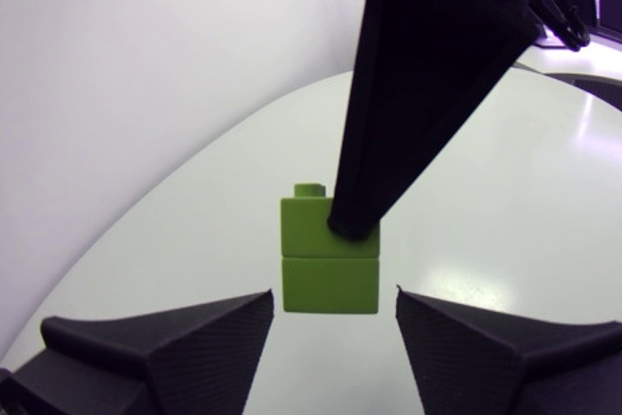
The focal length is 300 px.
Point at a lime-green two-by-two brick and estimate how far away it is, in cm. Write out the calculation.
Pixel: (329, 265)
Edge pixels: (281, 248), (379, 248)
Apparent size = 379 - 281 = 98 px
Actual size: about 3.1 cm
Distance from the camera = focal length * actual size / apparent size = 300 * 3.1 / 98 = 9.5 cm
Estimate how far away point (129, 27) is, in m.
0.38
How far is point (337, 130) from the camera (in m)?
0.52
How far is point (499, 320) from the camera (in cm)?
7.2
